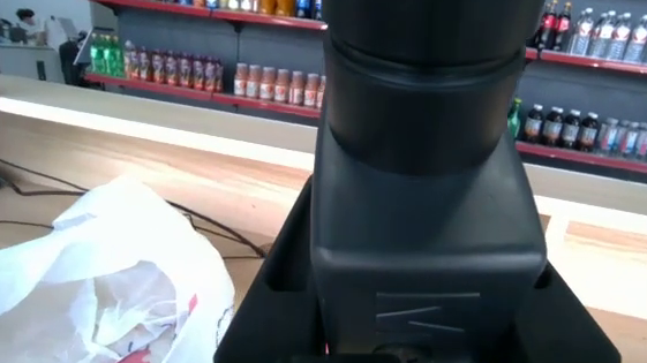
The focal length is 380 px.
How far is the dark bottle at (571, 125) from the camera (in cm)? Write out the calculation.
Actual size ~ 16.8 cm
Endpoints: (567, 148), (574, 109)
Size in pixels = sqrt((574 - 567)**2 + (148 - 109)**2) = 40 px
Distance = focal length * actual size / size in pixels = 380 * 16.8 / 40 = 159.6 cm
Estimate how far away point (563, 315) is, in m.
0.077
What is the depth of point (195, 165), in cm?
52.4
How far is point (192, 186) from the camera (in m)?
0.540
